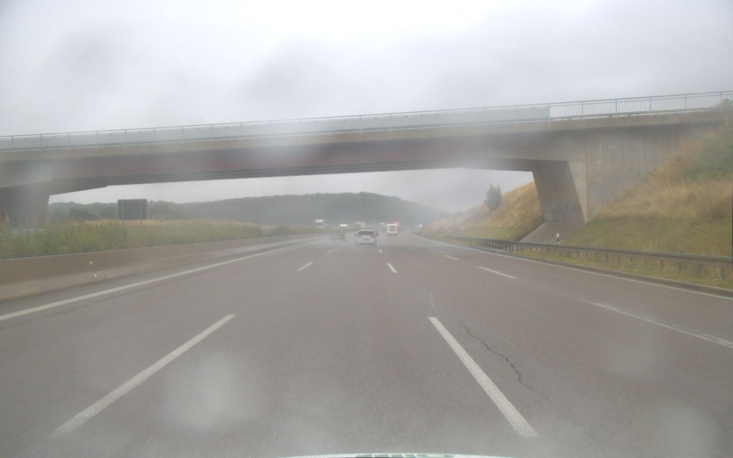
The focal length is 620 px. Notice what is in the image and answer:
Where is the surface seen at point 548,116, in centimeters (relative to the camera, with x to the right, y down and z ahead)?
(1237, -732, 4346)

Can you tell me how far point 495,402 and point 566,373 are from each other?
150 centimetres

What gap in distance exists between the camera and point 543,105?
43.4 metres

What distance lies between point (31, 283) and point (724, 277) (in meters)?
19.4

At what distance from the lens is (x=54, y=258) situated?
14551 mm

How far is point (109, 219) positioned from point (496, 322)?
15.0 m

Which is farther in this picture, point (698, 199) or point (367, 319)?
point (698, 199)

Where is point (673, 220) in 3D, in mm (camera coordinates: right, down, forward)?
(15312, -211, 31376)

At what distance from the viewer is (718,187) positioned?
30.6 metres

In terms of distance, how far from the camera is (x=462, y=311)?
11.4 metres

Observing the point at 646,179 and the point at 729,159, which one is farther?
the point at 646,179

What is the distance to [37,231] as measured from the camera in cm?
1600

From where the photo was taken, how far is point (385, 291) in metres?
14.9

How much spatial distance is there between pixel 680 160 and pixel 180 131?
35.2 metres

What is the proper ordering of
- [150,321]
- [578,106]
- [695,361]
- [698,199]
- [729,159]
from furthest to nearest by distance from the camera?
[578,106], [729,159], [698,199], [150,321], [695,361]

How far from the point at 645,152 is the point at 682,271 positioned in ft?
78.8

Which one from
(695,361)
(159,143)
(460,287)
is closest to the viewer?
(695,361)

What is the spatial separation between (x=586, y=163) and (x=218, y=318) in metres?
38.7

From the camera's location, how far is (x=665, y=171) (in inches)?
1553

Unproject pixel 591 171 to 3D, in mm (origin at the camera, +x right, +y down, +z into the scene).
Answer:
(15616, -3634, 44044)

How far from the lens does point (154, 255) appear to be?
21592 mm

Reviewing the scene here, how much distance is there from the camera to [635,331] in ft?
30.9

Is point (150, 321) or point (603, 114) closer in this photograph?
point (150, 321)
